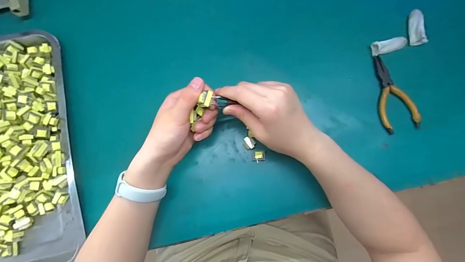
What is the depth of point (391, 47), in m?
0.393
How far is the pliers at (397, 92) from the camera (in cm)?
38.6
